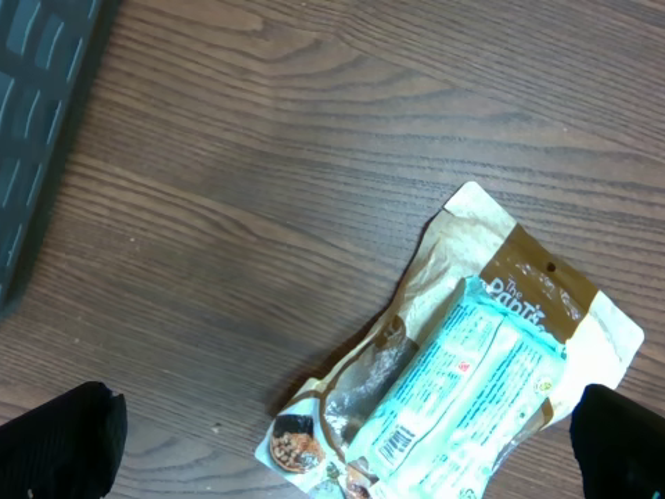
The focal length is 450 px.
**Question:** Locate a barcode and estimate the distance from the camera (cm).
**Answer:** (399, 444), 25.4 cm

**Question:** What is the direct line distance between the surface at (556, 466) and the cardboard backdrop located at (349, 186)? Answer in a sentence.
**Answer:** No cardboard backdrop in view, so I can't say.

